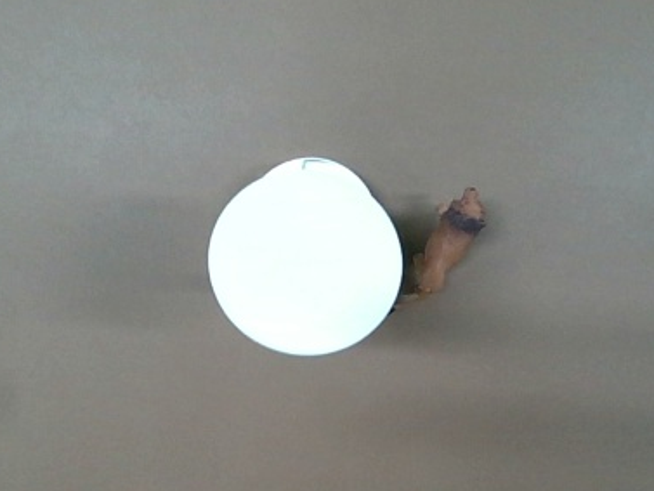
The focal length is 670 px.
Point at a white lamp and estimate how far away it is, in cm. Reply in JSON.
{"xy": [304, 261], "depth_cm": 40.3}
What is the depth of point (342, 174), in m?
0.576
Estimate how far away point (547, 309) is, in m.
0.626
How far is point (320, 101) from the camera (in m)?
0.595
